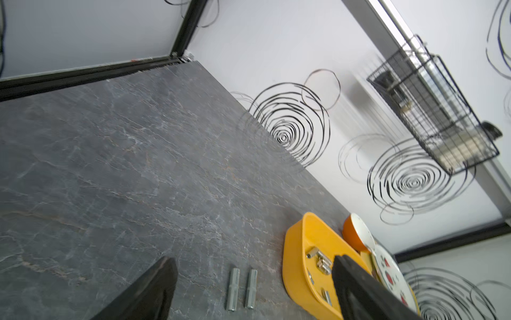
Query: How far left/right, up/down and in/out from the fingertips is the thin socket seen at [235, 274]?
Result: left by 2.7 cm, down by 16.8 cm, forward by 10.3 cm
